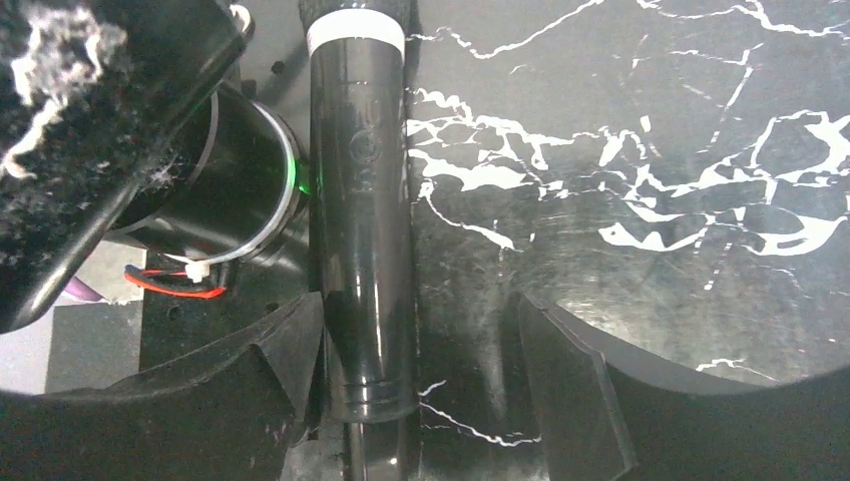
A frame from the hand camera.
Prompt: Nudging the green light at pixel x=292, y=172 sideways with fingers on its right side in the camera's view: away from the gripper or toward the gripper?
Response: away from the gripper

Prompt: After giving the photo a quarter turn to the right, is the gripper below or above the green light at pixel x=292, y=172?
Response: below

